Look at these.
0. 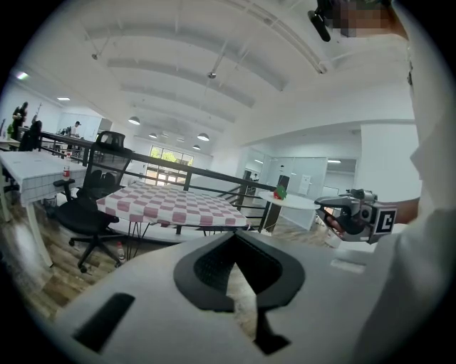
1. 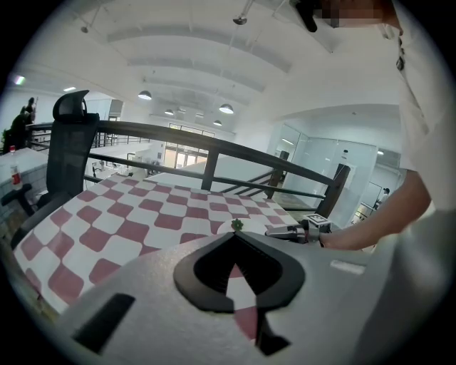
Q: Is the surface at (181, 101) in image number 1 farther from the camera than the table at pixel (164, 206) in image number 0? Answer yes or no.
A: yes
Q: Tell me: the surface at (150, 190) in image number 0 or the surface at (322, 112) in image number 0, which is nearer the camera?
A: the surface at (150, 190) in image number 0
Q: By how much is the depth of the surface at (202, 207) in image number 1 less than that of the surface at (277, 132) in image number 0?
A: 1.92 meters
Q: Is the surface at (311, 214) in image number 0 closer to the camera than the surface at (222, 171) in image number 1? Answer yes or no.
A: no
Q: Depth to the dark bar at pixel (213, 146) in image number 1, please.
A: around 0.61 meters
